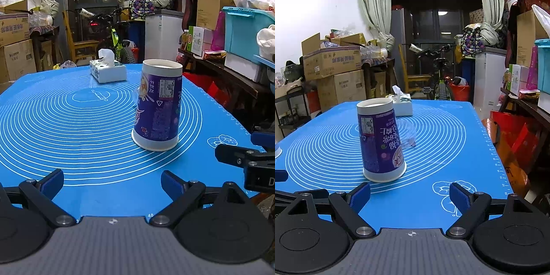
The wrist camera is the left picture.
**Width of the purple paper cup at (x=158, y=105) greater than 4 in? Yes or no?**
No

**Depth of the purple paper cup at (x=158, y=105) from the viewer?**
8.1 in

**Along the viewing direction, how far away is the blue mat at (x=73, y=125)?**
12.0 in

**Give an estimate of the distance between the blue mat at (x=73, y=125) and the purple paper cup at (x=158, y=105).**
6.6 in

